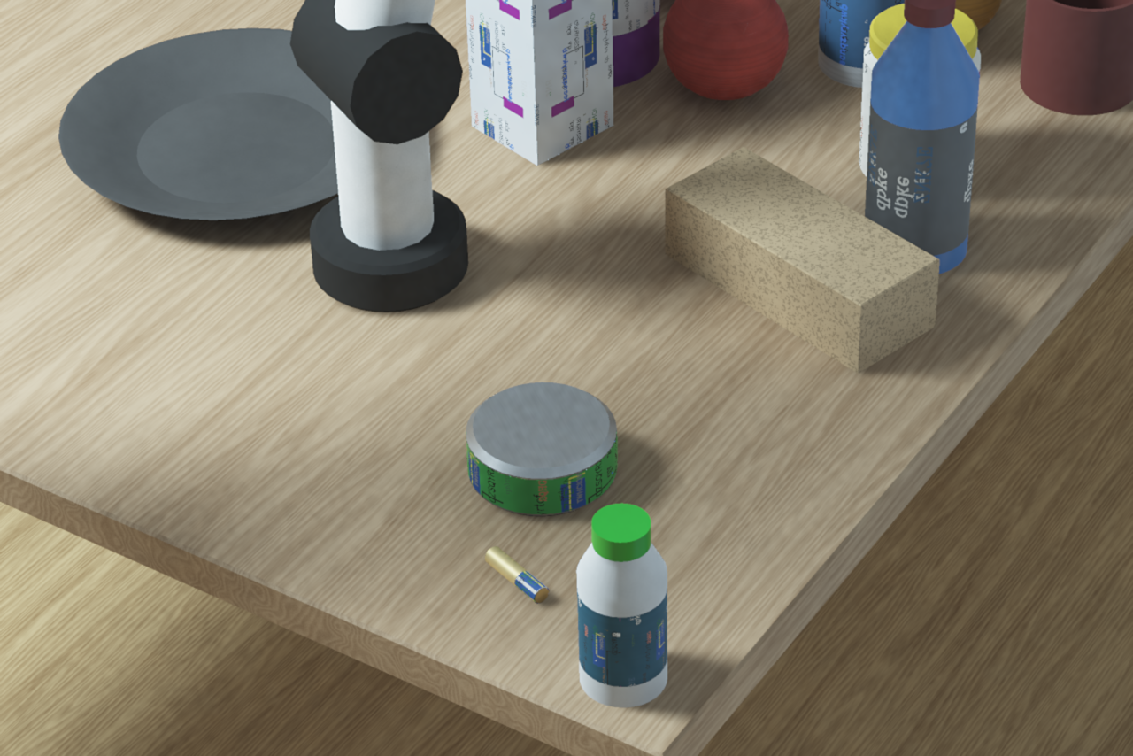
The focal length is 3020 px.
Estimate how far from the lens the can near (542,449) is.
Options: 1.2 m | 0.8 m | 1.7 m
1.7 m
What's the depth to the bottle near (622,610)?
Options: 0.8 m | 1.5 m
1.5 m
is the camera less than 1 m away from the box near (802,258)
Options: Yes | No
No
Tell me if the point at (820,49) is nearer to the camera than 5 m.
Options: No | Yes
Yes
